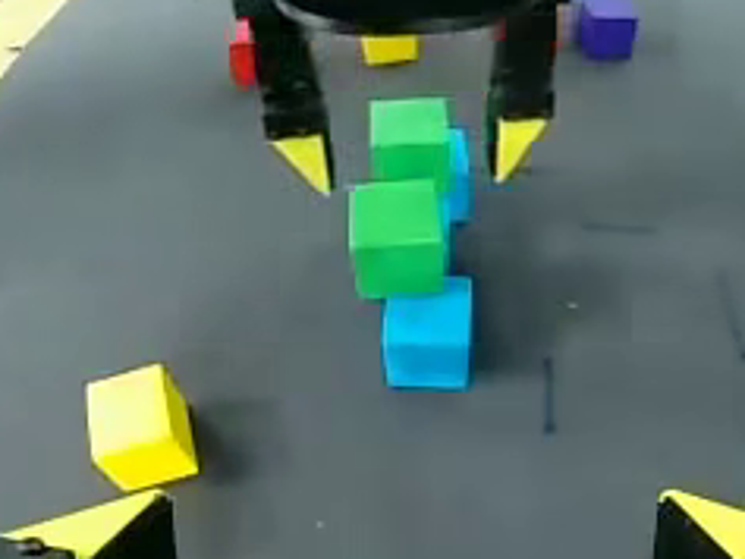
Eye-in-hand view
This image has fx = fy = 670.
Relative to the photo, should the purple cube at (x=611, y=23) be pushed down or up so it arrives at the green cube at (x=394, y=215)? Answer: Down.
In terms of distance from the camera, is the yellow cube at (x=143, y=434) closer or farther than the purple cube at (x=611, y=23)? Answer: Closer.
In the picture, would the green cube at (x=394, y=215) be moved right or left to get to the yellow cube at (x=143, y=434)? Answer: Left.
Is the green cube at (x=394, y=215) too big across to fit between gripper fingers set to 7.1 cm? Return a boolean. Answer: False
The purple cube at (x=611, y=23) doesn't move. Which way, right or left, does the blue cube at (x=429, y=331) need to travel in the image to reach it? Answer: Right.
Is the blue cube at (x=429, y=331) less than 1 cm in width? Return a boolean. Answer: False
